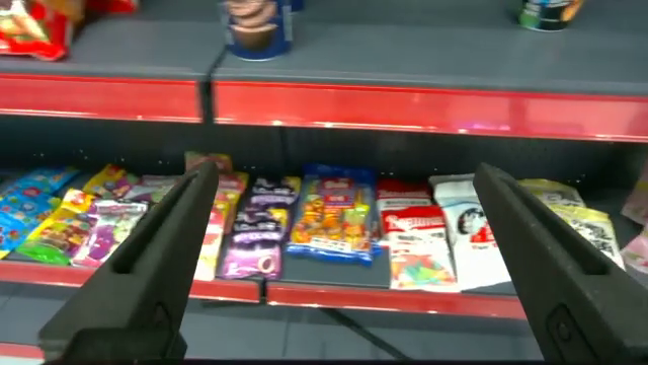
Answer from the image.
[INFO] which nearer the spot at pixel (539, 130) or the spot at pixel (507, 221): the spot at pixel (507, 221)
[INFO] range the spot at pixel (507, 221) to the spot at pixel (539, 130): 9.9 inches
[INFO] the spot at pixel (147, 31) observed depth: 15.6 inches
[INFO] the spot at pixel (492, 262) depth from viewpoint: 24.4 inches
